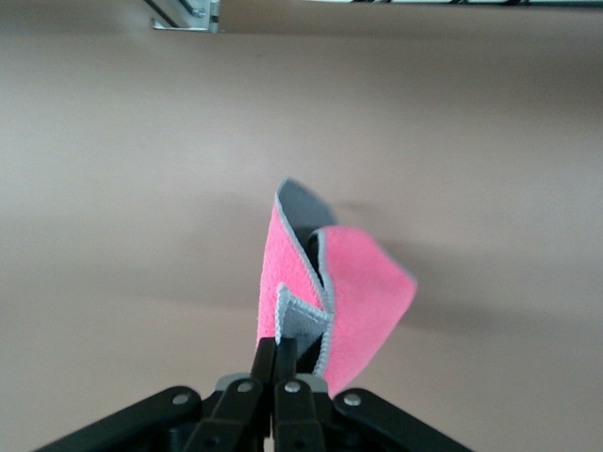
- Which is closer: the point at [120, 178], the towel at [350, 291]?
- the towel at [350, 291]
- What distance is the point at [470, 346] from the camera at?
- ~45.1 centimeters
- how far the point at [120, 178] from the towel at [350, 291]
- ~42.5 centimeters
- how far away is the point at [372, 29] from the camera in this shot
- ~44.1 centimeters
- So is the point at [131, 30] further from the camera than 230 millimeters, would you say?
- yes
